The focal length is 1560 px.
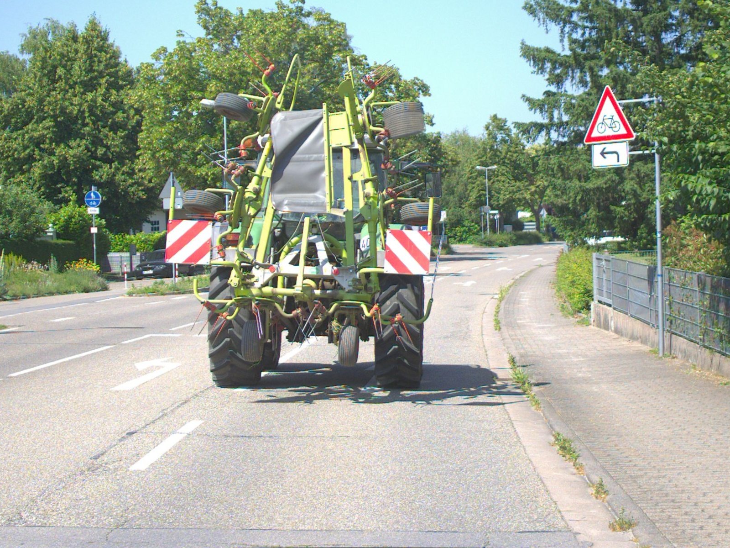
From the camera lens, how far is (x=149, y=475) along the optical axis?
10.6 meters

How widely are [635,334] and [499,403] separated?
32.1ft

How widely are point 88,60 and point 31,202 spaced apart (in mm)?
14300

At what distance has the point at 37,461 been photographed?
11.3m

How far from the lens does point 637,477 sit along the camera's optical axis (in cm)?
1039

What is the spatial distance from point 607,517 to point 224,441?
430 cm

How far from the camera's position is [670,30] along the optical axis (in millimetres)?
52631

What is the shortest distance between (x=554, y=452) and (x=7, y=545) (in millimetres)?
5077

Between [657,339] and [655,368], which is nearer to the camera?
[655,368]

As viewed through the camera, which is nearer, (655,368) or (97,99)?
(655,368)

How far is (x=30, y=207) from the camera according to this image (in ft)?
216

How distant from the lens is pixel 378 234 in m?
15.1

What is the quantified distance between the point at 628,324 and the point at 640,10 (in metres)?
27.2

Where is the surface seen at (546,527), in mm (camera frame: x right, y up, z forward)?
(1008, -1397, 8710)

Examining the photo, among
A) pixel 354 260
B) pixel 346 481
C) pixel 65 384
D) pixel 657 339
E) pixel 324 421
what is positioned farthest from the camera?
pixel 657 339

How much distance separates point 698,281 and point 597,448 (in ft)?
25.0

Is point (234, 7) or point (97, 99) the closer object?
point (234, 7)

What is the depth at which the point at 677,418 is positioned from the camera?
45.4ft

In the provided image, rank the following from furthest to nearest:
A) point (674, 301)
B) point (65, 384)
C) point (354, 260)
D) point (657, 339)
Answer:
point (657, 339), point (674, 301), point (65, 384), point (354, 260)

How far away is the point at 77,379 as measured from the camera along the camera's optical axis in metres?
18.4

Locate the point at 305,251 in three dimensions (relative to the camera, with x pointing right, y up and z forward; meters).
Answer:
(-0.59, 0.22, 15.44)

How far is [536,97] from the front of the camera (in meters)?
53.1

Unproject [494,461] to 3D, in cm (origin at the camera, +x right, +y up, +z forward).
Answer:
(95, -136, 1144)
